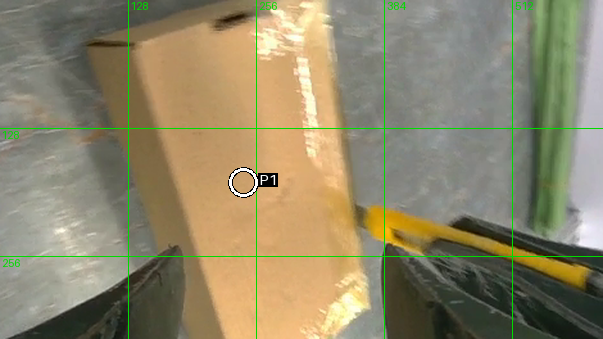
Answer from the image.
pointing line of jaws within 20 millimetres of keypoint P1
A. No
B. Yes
A.
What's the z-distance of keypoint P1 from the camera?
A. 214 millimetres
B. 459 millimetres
A.
